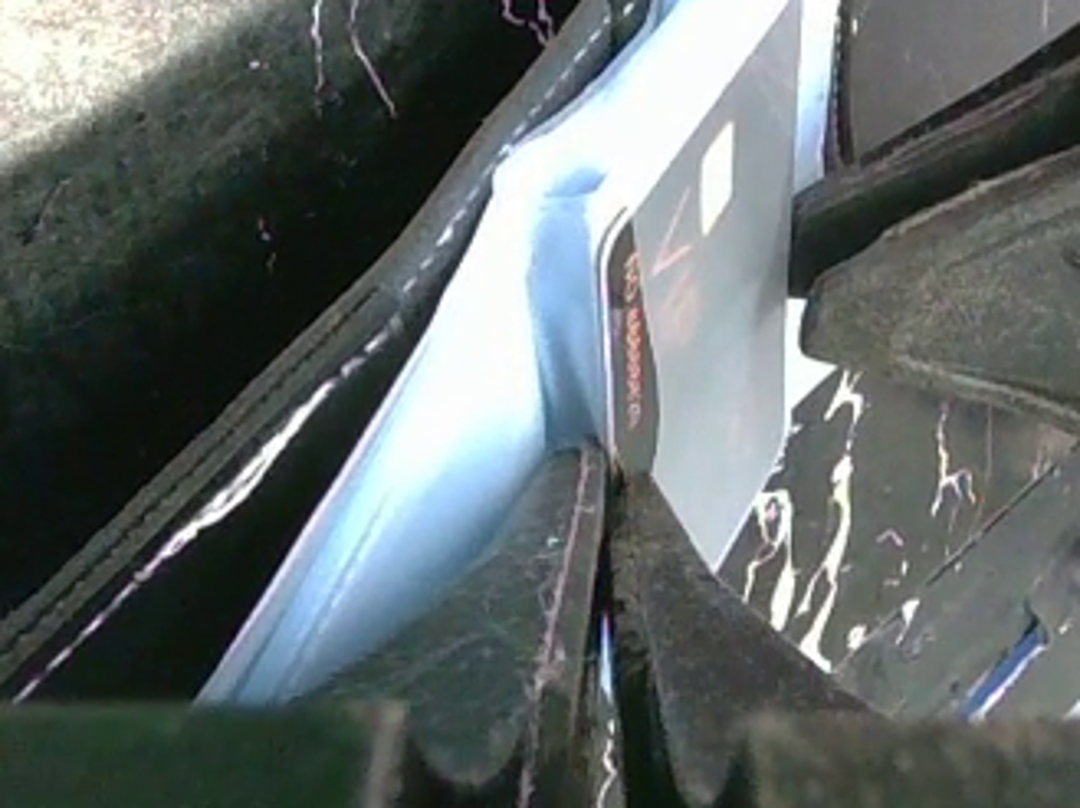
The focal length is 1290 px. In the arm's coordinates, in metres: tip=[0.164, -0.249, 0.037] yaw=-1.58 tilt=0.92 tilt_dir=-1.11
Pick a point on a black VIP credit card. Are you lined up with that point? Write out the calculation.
Black VIP credit card: pixel (697, 267)
Spot straight below the gripper: (466, 418)
Error right in the picture ~ 0.019 m
Error up in the picture ~ 0.021 m
Picture right, in the arm's axes = (cos(yaw), sin(yaw)) = (cos(-1.58), sin(-1.58)) = (-0.009, -1.000)
Picture up, in the arm's axes = (-sin(yaw), cos(yaw)) = (1.000, -0.009)
Move = error right * picture right + error up * picture up = 0.019 * (-0.009, -1.000) + 0.021 * (1.000, -0.009) = (0.021, -0.019) m
New position = tip + move = (0.164, -0.249) + (0.021, -0.019) = (0.185, -0.268) m
Length of the move = sqrt(0.021**2 + (-0.019)**2) = 0.028 m
Lined up (within 0.02 m)? 0.028 >= 0.02, so no
